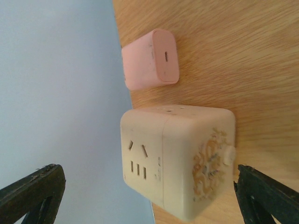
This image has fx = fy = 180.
Question: Wider than 30 mm? I mean the pink adapter near [152, 60]. Answer in JSON.
Answer: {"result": true}

